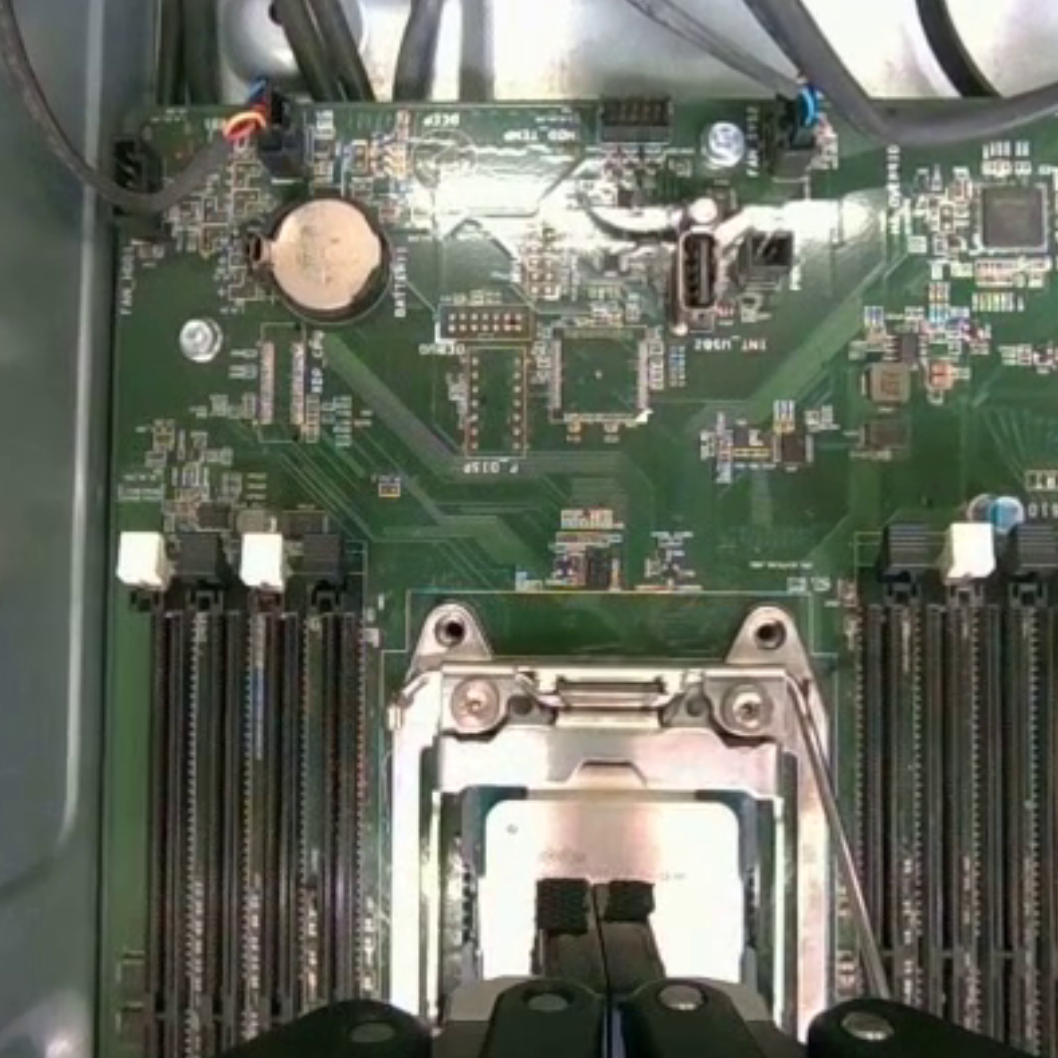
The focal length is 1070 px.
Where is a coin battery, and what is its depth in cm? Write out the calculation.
Position in the image: (328, 259)
Edge pixels: (296, 203), (353, 318)
Size in the image = sqrt((353 - 296)^2 + (318 - 203)^2) = 128 px
True size: about 2.3 cm
Depth = focal length * true size / size in the image = 1070 * 2.3 / 128 = 19.2 cm
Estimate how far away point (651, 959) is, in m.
0.134
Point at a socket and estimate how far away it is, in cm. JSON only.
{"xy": [433, 664], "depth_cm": 18.7}
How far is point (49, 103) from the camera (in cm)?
17.5
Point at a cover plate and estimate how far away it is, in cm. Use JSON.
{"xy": [605, 712], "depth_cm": 18.1}
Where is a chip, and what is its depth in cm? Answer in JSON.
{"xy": [678, 857], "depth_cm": 17.7}
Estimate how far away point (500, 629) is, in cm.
18.9
